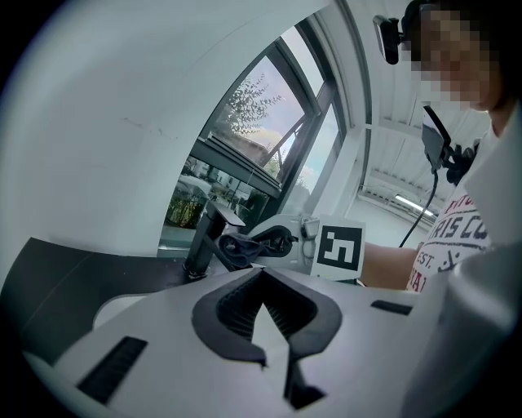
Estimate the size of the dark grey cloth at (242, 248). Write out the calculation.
Physical size ~ 5.6 cm
Edge pixels: (230, 234), (253, 261)
Size in pixels = sqrt((253 - 230)**2 + (261 - 234)**2) = 35 px
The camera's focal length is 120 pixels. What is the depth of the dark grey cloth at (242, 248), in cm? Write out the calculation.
Distance from the camera = focal length * physical size / size in pixels = 120 * 5.6 / 35 = 19.2 cm
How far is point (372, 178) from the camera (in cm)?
250.4
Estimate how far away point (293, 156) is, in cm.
94.5
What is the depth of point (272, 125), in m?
0.73
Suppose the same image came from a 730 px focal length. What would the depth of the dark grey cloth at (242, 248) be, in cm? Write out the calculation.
Distance from the camera = focal length * physical size / size in pixels = 730 * 5.6 / 35 = 116.8 cm
